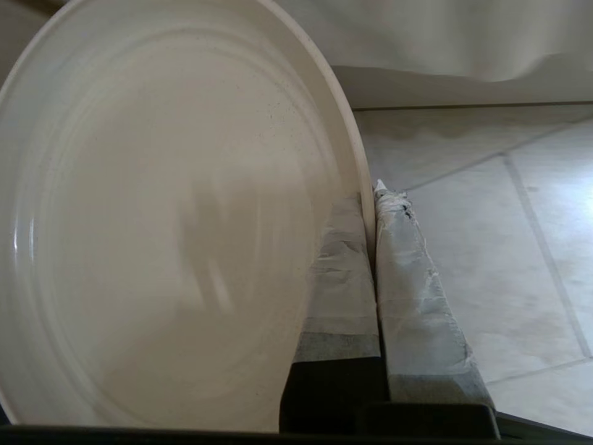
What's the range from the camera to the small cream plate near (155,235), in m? 0.190m
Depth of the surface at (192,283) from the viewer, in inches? 7.2in
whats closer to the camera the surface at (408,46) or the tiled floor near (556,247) the surface at (408,46)
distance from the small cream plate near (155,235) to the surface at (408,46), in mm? 243mm
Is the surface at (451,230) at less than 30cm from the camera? no
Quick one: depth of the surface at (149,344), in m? 0.189m
